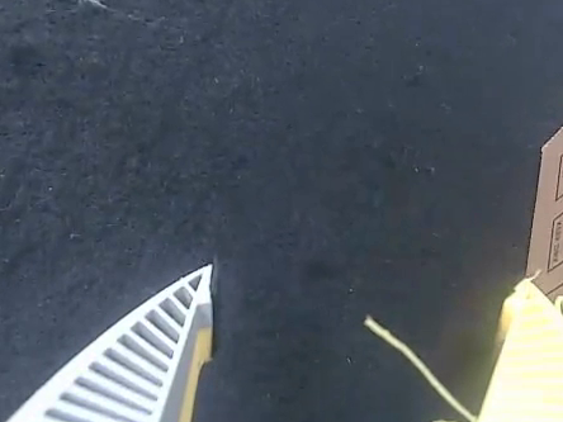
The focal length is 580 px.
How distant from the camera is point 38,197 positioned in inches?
7.88

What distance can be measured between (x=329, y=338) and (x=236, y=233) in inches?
1.92

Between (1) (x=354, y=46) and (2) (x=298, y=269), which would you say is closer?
(2) (x=298, y=269)

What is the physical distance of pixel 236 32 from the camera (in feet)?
0.862

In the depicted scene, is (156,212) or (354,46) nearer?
(156,212)

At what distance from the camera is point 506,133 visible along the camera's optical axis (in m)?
0.258

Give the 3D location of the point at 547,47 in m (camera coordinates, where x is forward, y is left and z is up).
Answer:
(0.297, -0.137, 0.084)

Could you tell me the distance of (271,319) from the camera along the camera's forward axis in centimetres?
19.1

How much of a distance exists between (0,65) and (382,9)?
178 mm

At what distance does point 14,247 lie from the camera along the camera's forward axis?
0.620 feet

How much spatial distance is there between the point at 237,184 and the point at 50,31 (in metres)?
0.107

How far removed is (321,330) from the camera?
19.2cm

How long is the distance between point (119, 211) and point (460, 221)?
0.423 ft

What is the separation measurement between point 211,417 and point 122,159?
0.099 metres

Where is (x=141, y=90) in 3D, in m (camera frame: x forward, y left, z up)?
(0.234, 0.057, 0.049)

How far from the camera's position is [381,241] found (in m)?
0.215

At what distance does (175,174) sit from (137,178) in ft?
0.045

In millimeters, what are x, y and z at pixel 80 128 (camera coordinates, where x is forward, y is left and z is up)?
(219, 76, 31)

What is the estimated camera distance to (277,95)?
24.6 centimetres

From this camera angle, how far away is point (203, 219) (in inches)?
8.13

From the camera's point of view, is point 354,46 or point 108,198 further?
point 354,46
